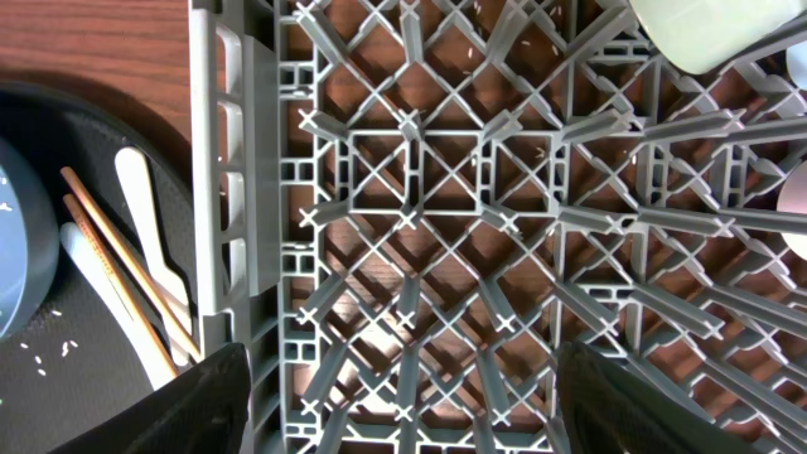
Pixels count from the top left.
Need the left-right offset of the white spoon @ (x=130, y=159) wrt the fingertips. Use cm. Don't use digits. Twenty centimetres left
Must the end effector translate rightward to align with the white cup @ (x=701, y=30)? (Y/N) Y
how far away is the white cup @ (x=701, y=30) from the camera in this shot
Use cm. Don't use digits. Eighteen centimetres
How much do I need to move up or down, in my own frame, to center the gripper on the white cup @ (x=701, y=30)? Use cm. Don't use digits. Eight centimetres up
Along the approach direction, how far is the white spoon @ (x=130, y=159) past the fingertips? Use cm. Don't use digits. Twenty-two centimetres
